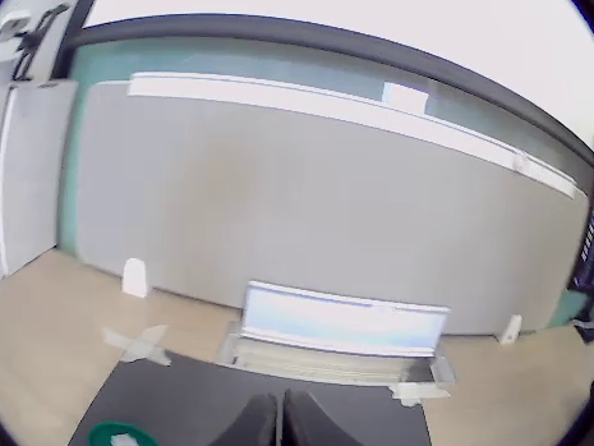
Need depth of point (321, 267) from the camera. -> 51.1cm, roughly.
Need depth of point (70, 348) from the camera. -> 34.8cm, roughly.
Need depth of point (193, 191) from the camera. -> 49.2cm, roughly.
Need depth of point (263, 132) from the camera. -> 46.1cm, roughly.
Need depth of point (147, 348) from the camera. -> 41.6cm, roughly.
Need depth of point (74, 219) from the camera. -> 56.5cm, roughly.
